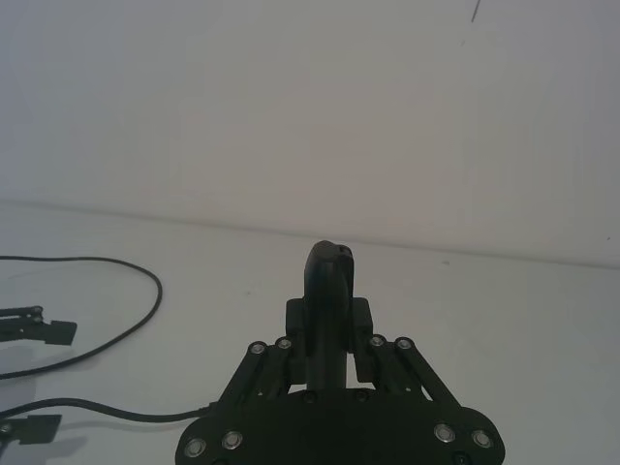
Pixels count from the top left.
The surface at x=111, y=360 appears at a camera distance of 32.7 centimetres.
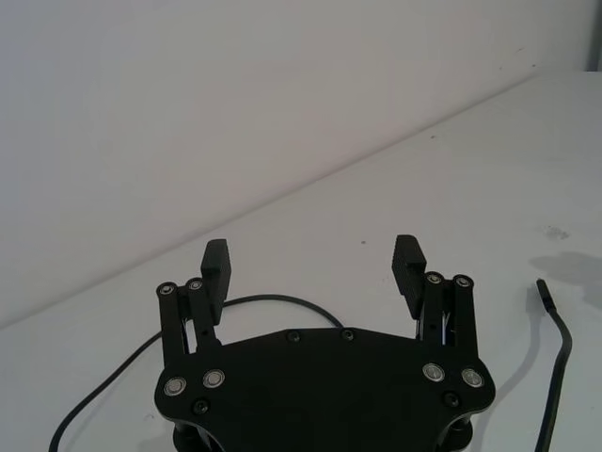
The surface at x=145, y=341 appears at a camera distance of 35.5 centimetres.
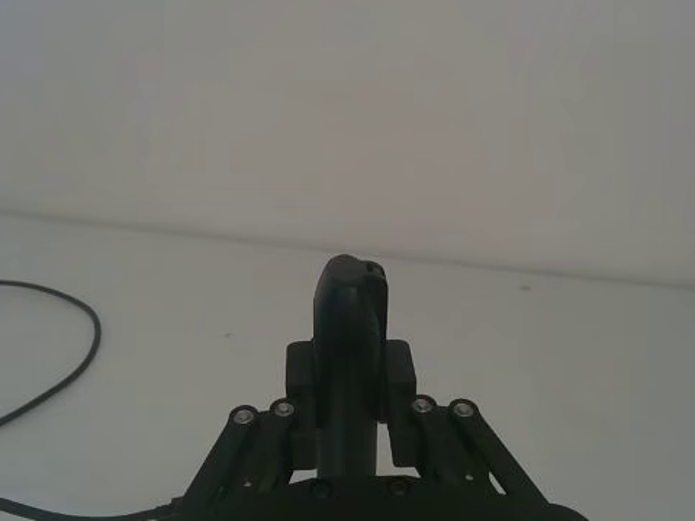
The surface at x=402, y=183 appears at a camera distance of 55.0 centimetres.
